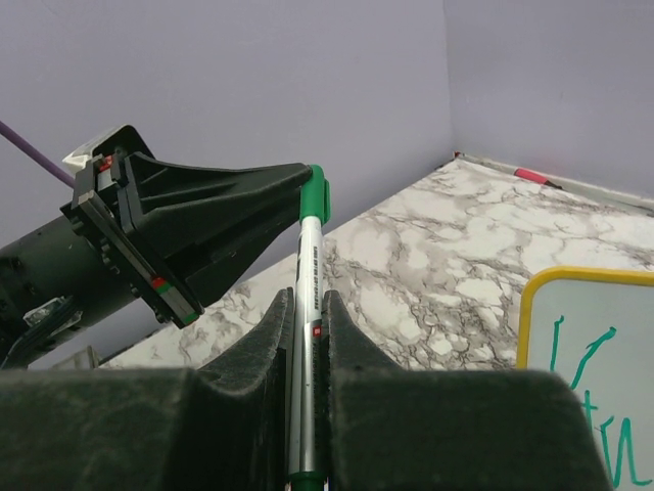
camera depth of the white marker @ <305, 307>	13 cm
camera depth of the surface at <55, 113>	45 cm
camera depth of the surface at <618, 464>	22 cm
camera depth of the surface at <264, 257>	66 cm
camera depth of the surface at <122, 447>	3 cm
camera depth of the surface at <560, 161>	65 cm
